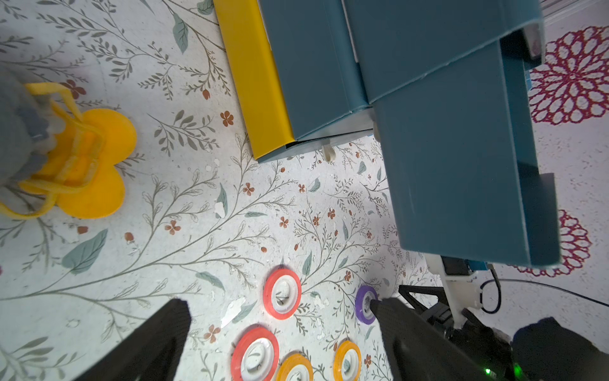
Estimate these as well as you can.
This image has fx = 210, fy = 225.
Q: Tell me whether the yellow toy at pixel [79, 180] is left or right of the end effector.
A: Left.
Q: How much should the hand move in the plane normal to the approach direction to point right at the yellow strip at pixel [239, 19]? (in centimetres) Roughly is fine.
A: Left: 5 cm, then up: 13 cm.
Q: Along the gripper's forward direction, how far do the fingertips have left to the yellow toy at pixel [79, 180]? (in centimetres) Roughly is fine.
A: 8 cm.
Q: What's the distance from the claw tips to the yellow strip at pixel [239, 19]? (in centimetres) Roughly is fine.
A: 24 cm.
